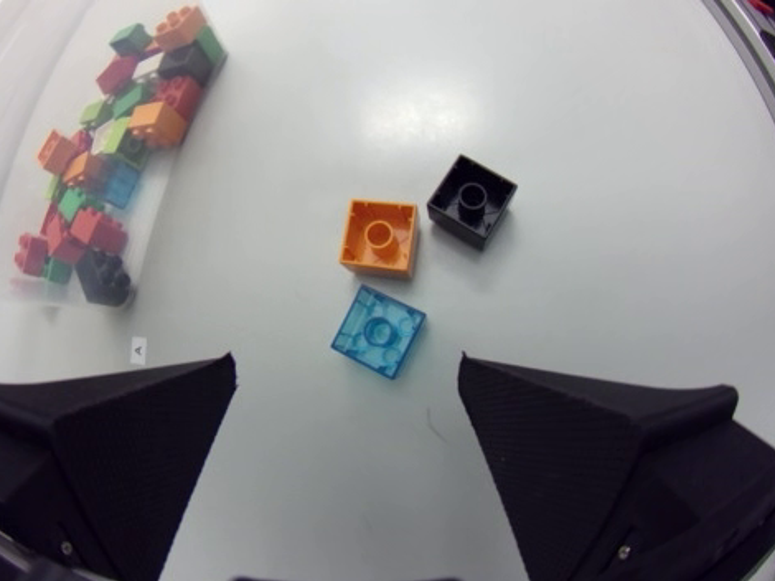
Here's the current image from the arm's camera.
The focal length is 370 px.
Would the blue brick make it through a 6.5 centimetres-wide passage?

Yes.

